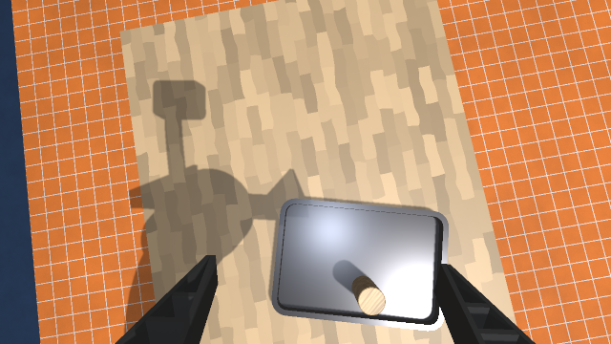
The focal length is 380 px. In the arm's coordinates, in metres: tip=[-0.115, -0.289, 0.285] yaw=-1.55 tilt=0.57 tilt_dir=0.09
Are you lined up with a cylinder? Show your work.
Cylinder: at (368, 295)
Where the gripper would land: (322, 239)
Gap right in the picture ≈ 0.037 m
Gap up in the picture ≈ -0.039 m
Picture right, in the arm's axes = (cos(yaw), sin(yaw)) = (cos(-1.55), sin(-1.55)) = (0.021, -1.000)
Picture up, in the arm's axes = (-sin(yaw), cos(yaw)) = (1.000, 0.021)
Move = gap right · picture right + gap up · picture up = 0.037 · (0.021, -1.000) + (-0.039) · (1.000, 0.021) = (-0.038, -0.038) m
Goal = tip + move = (-0.115, -0.289) + (-0.038, -0.038) = (-0.153, -0.327) m
Distance to move = √((-0.038)² + (-0.038)²) = 0.054 m
Lined up (within 0.02 m)? 0.054 ≥ 0.02, so no
